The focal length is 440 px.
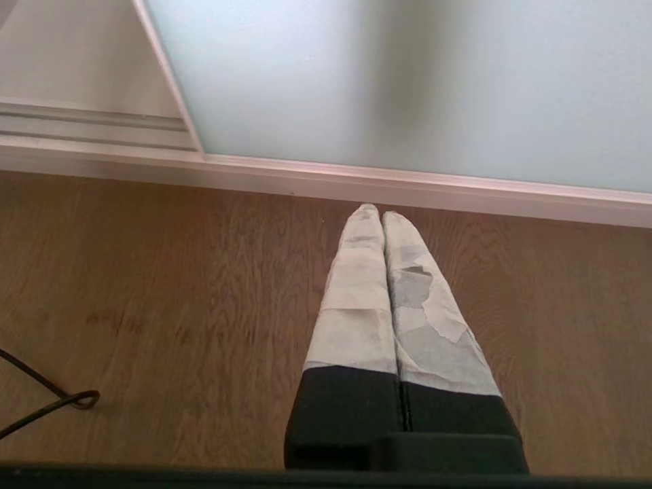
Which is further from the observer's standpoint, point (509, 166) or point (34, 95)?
point (34, 95)

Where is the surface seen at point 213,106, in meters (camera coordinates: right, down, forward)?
(-0.165, -0.202, 0.648)

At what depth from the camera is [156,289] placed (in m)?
0.74

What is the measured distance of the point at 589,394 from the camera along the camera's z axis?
67.8cm

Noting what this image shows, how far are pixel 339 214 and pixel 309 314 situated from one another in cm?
19.6

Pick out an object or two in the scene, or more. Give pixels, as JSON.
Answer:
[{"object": "black cable", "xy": [30, 371]}]

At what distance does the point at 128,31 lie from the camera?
0.88m

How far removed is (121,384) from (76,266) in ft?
0.74

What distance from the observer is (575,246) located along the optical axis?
2.598 ft

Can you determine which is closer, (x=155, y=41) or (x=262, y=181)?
(x=155, y=41)

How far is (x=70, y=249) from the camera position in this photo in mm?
769

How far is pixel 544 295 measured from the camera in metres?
0.75

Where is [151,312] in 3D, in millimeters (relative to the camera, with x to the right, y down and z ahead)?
(-286, 111, 726)

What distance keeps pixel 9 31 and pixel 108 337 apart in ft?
2.16

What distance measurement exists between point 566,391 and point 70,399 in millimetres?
768

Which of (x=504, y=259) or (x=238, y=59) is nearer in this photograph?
(x=238, y=59)

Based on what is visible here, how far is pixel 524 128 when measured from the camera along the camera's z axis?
24.61 inches

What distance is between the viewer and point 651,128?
2.016 ft
